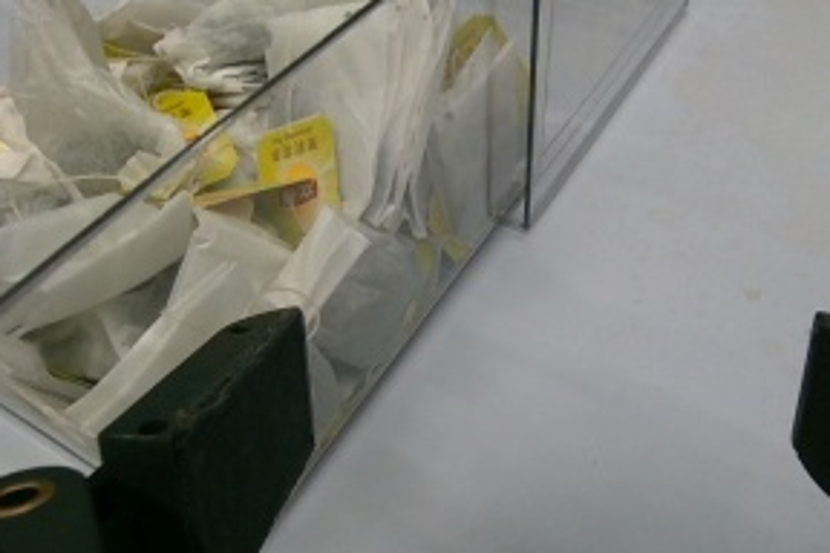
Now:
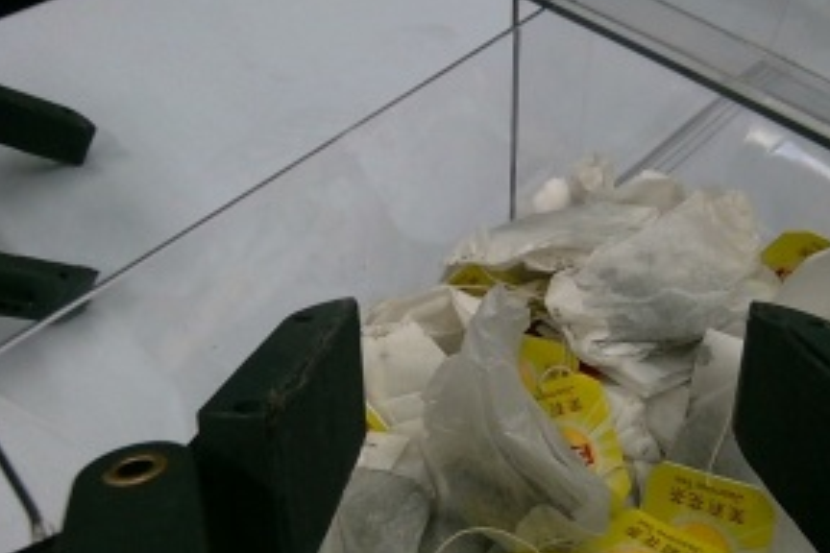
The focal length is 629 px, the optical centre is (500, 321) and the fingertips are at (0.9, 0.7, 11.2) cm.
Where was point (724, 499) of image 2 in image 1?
[303, 136]
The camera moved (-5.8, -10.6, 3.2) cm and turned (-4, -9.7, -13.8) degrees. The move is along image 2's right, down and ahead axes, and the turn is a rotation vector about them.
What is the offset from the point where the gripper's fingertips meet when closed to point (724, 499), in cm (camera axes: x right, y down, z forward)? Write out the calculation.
Same point in image 1: (303, 136)
Lens distortion: small
Corrected for the turn = (303, 136) rotated by (4, 9.7, 13.8) degrees = (465, 65)
Disparity in y = 65 - 499 = -434 px
Pixels from centre = 65 - 321 = -256 px
Depth = (focal length × move down - pixels from centre × move ahead) / disparity = (629 × (-10.6) - (-256) × 3.2) / (-434) = (-6667.4 - (-819.2)) / (-434) = -5848.2 / (-434) = 13.5 cm
Right of the camera = (x - centre x) × depth / focal length = (724 - 500) × 13.5 / 629 = 4.8 cm
Down from the camera = (y - centre y) × depth / focal length = (499 - 321) × 13.5 / 629 = 3.8 cm
Offset = (right, down, depth) - fingertips = (4.8, 3.8, 13.5) - (0.9, 0.7, 11.2) = (3.9, 3.1, 2.3) cm
Would closing now pinch that exact spot? no
